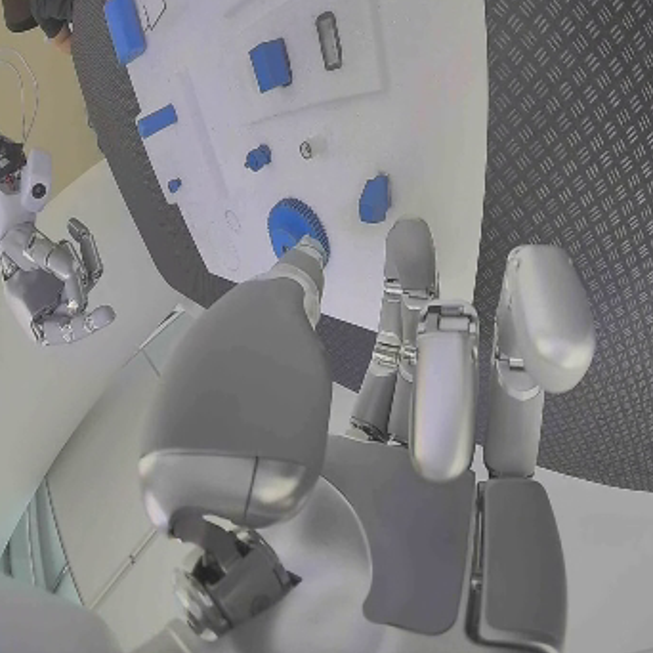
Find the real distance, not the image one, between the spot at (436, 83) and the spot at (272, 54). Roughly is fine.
They're about 88mm apart.
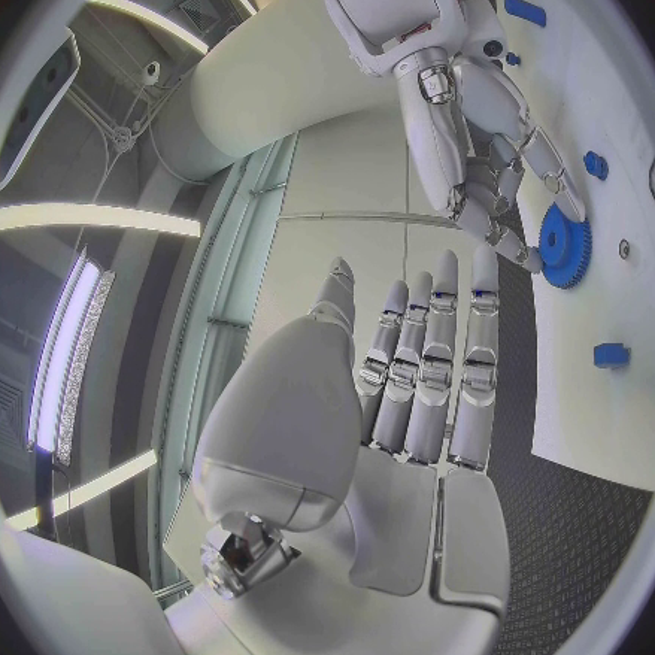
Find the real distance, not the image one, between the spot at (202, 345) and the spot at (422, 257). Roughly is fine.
They're about 2025mm apart.
